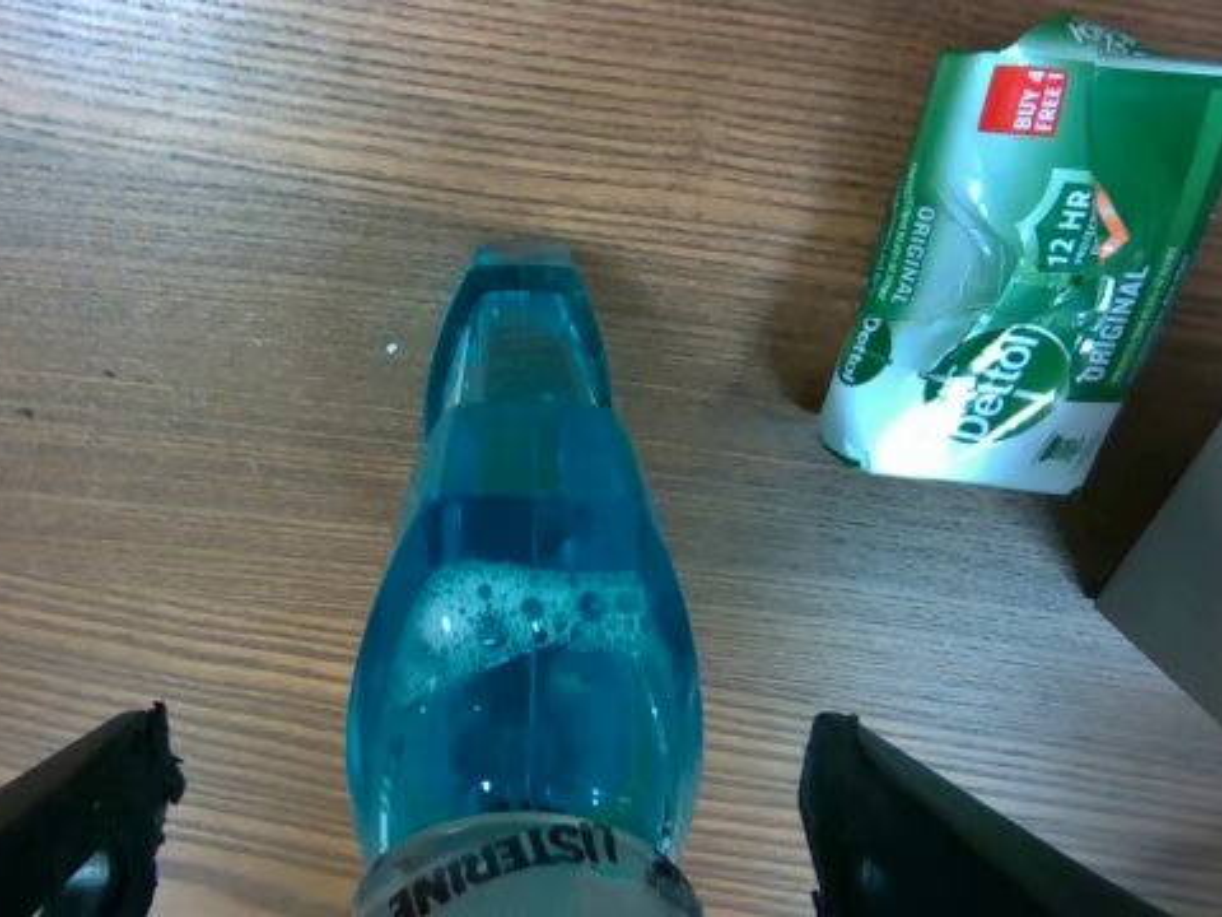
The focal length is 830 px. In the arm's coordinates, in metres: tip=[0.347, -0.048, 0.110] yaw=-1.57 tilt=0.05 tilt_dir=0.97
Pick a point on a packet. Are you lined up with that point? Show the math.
Packet: pixel (1085, 136)
Where the gripper would land: (509, 393)
Offset right in the picture ≈ 0.105 m
Offset up in the picture ≈ 0.063 m
Picture right, in the arm's axes = (cos(yaw), sin(yaw)) = (cos(-1.57), sin(-1.57)) = (0.001, -1.000)
Picture up, in the arm's axes = (-sin(yaw), cos(yaw)) = (1.000, 0.001)
Move = offset right × picture right + offset up × picture up = 0.105 × (0.001, -1.000) + 0.063 × (1.000, 0.001) = (0.063, -0.105) m
Goal = tip + move = (0.347, -0.048) + (0.063, -0.105) = (0.410, -0.153) m
Distance to move = √(0.063² + (-0.105)²) = 0.122 m
Lined up (within 0.02 m)? 0.122 ≥ 0.02, so no
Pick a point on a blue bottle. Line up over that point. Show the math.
Blue bottle: pixel (525, 711)
Where the gripper would land: (509, 393)
Offset right in the picture ≈ 0.005 m
Offset up in the picture ≈ 0.019 m, ignoring height (the point only appears below the landing spot because of the viewpoint)
Picture right, in the arm's axes = (cos(yaw), sin(yaw)) = (cos(-1.57), sin(-1.57)) = (0.001, -1.000)
Picture up, in the arm's axes = (-sin(yaw), cos(yaw)) = (1.000, 0.001)
Move = offset right × picture right + offset up × picture up = 0.005 × (0.001, -1.000) + 0.019 × (1.000, 0.001) = (0.019, -0.005) m
Goal = tip + move = (0.347, -0.048) + (0.019, -0.005) = (0.366, -0.053) m
Distance to move = √(0.019² + (-0.005)²) = 0.01965 m
Lined up already (within 0.02 m)? 0.01965 < 0.02, so yes
